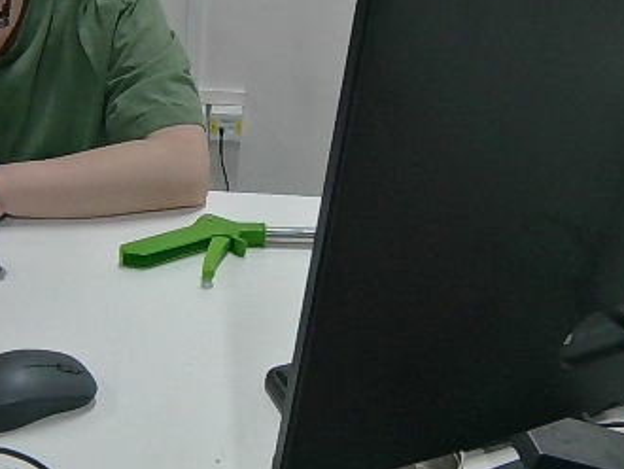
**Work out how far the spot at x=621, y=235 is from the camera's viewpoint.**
Seen from the camera, the spot at x=621, y=235 lies at a depth of 48.6 cm.

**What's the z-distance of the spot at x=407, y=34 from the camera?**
Measured from the camera, the spot at x=407, y=34 is 35.1 cm away.

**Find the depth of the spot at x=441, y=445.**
Relative to the camera, the spot at x=441, y=445 sits at a depth of 52.3 cm.

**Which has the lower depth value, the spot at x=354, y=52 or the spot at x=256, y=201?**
Between the spot at x=256, y=201 and the spot at x=354, y=52, the nearer to the camera turns out to be the spot at x=354, y=52.

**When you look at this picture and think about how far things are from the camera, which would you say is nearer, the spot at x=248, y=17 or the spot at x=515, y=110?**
Of the spot at x=248, y=17 and the spot at x=515, y=110, the shallower in depth is the spot at x=515, y=110.

